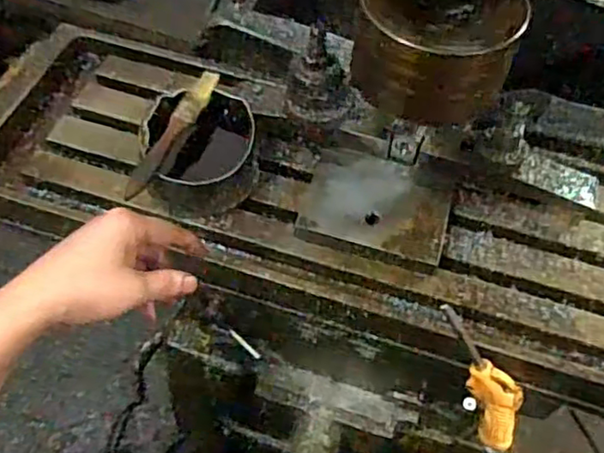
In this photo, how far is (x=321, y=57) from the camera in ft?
1.774

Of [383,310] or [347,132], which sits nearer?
[383,310]

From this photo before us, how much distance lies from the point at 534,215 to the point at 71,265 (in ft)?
1.363

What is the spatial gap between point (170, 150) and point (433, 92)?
0.238 m

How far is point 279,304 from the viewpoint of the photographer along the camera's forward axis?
0.570m

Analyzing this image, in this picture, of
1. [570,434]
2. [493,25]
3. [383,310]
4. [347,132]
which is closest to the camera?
[493,25]

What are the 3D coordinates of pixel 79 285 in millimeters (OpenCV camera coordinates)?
(-135, 36, 380)

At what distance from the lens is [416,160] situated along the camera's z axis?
58.8 cm

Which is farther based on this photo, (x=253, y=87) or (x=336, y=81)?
(x=253, y=87)

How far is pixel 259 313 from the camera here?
61.6cm

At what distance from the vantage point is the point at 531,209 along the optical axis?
0.591m

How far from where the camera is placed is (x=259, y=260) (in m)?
0.549

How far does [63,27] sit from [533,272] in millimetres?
552

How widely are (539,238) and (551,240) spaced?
14 mm

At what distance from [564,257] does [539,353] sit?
99mm

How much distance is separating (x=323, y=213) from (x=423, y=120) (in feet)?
0.408

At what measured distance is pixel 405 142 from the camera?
0.583 m

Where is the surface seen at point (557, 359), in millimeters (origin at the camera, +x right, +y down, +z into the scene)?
(208, 108, 512)

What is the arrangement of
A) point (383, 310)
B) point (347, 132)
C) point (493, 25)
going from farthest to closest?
point (347, 132), point (383, 310), point (493, 25)

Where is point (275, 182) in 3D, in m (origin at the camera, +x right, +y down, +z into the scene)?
(-0.024, -0.041, 0.585)

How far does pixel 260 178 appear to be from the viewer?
585 millimetres

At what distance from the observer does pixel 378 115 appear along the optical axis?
57.1cm

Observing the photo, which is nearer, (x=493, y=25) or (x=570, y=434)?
(x=493, y=25)
